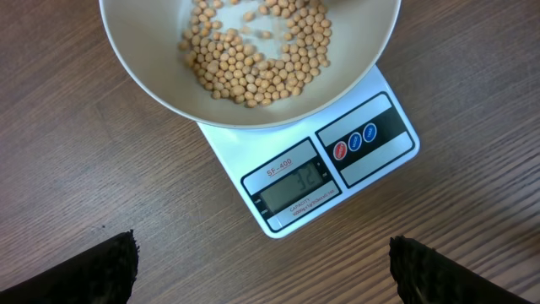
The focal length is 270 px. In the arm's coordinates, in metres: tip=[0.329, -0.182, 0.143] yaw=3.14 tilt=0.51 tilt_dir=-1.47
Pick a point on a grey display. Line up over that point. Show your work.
Grey display: pixel (302, 181)
Where the gripper would land: (278, 201)
Gap right in the image ~ 0.020 m
Gap up in the image ~ 0.017 m
Image right, in the arm's axes = (cos(yaw), sin(yaw)) = (cos(3.14), sin(3.14)) = (-1.000, 0.002)
Image up, in the arm's axes = (-sin(yaw), cos(yaw)) = (-0.002, -1.000)
Move = gap right * image right + gap up * image up = 0.020 * (-1.000, 0.002) + 0.017 * (-0.002, -1.000) = (-0.020, -0.017) m
New position = tip + move = (0.329, -0.182) + (-0.020, -0.017) = (0.309, -0.199) m
Length of the move = sqrt((-0.020)**2 + (-0.017)**2) = 0.026 m
Lined up before moving (within 0.02 m)? 0.026 >= 0.02, so no
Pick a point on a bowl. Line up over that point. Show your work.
Bowl: pixel (145, 24)
Where the gripper would land: (278, 201)
Gap right in the image ~ -0.086 m
Gap up in the image ~ 0.122 m
Image right, in the arm's axes = (cos(yaw), sin(yaw)) = (cos(3.14), sin(3.14)) = (-1.000, 0.002)
Image up, in the arm's axes = (-sin(yaw), cos(yaw)) = (-0.002, -1.000)
Move = gap right * image right + gap up * image up = -0.086 * (-1.000, 0.002) + 0.122 * (-0.002, -1.000) = (0.086, -0.122) m
New position = tip + move = (0.329, -0.182) + (0.086, -0.122) = (0.415, -0.304) m
Length of the move = sqrt(0.086**2 + (-0.122)**2) = 0.149 m
Lined up before moving (within 0.02 m)? 0.149 >= 0.02, so no
